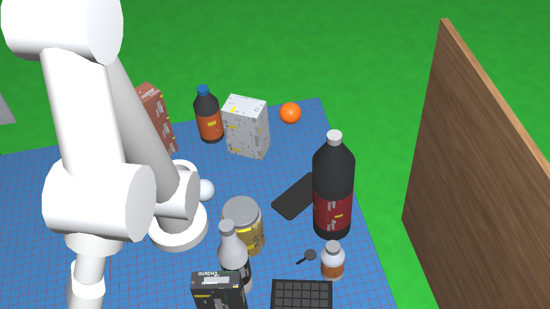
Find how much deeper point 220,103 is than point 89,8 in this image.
roughly 198.7 cm
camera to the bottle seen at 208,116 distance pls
roughly 141.7 cm
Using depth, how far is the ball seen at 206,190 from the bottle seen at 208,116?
roughly 20.3 cm
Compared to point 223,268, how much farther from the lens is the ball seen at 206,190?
roughly 20.9 cm
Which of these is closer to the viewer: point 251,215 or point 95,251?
point 95,251
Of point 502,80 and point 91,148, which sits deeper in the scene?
point 502,80
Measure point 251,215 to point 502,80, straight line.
roughly 194.9 cm
